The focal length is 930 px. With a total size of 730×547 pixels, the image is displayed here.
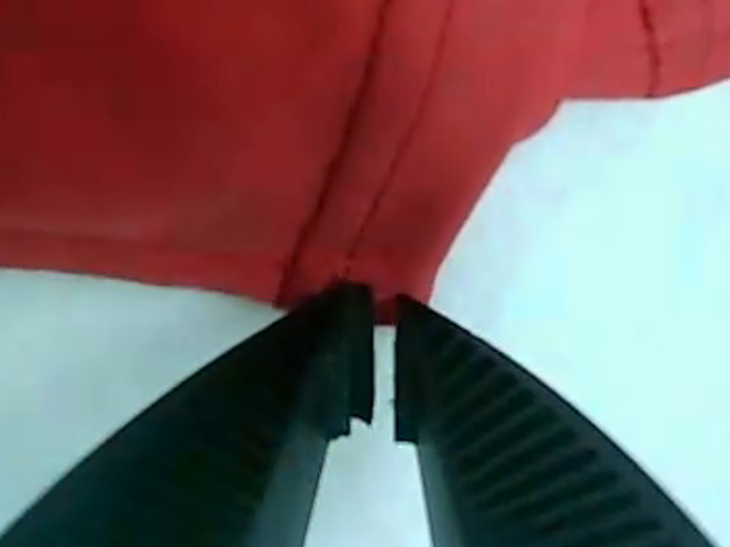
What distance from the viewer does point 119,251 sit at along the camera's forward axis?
127 millimetres

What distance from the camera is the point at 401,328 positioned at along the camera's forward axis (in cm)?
12.3

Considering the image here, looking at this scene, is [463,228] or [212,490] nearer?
[212,490]

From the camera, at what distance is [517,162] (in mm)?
120

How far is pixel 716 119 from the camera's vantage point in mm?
116

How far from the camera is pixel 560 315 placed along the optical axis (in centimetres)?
12.6

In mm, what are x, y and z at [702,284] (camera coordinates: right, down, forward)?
(45, 2, 124)

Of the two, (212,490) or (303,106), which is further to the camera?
(303,106)

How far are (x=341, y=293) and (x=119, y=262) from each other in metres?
0.03

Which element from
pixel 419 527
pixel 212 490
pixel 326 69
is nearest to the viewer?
pixel 212 490

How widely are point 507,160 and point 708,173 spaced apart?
2.6cm

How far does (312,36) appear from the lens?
0.374ft

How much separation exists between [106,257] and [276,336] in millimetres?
27

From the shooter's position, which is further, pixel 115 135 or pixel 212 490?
pixel 115 135

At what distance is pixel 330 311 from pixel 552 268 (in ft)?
0.10

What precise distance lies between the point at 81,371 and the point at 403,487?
1.86 inches

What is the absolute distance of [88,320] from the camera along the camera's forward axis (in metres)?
0.13

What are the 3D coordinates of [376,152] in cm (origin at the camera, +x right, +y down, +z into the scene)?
(0.1, -1.5, 11.8)

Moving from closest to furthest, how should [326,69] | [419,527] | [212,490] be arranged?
[212,490]
[326,69]
[419,527]

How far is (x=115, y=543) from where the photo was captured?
0.291 ft

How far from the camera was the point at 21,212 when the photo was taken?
124mm

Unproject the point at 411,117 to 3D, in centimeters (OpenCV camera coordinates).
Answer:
(0.6, -2.0, 11.6)
